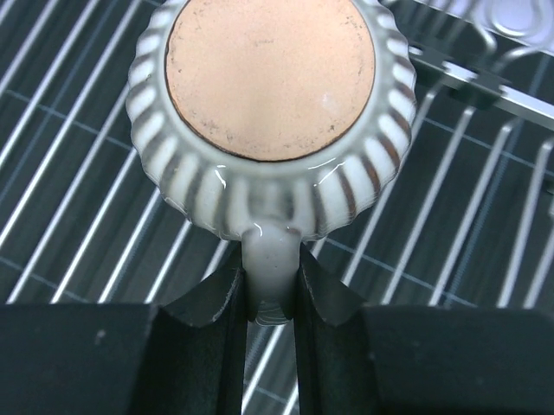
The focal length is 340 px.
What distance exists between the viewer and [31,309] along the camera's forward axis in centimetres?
3.5

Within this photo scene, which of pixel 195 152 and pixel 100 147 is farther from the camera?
pixel 100 147

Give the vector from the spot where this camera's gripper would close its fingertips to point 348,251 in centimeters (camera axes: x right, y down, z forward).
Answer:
(5.1, 1.0, 8.3)

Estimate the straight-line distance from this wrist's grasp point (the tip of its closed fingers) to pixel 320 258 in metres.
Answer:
0.089

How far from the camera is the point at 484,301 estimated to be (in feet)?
0.740

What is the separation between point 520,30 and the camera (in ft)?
0.830

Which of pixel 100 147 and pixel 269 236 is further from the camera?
pixel 100 147

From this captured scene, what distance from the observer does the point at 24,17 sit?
259 millimetres

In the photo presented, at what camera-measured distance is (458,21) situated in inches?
10.12

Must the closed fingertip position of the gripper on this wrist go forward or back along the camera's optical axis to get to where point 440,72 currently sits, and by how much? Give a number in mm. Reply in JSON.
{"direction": "forward", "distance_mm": 24}

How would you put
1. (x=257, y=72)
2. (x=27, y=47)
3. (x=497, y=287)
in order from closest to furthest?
(x=257, y=72) → (x=497, y=287) → (x=27, y=47)

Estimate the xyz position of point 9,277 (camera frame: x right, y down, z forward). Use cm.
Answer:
(-18.6, 4.7, 23.3)

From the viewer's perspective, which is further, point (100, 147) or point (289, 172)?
point (100, 147)

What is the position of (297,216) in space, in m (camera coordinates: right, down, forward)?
(0.006, 0.002, 0.098)

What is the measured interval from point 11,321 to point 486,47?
0.318m

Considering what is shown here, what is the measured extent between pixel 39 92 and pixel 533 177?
1.193 ft

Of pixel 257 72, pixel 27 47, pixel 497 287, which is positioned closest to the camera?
pixel 257 72

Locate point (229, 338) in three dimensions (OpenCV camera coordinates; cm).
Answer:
(-1.2, 3.3, 8.7)

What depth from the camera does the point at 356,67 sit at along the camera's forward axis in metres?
0.095

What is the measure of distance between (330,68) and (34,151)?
24.3cm

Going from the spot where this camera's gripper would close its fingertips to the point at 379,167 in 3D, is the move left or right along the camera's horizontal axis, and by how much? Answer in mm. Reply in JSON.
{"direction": "right", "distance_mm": 33}

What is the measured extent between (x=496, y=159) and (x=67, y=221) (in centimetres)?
30.7

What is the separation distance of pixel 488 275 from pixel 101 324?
25.4 centimetres

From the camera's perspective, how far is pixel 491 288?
0.743 feet

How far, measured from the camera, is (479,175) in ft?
0.781

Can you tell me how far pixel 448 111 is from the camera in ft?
0.805

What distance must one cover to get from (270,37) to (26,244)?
23.6 centimetres
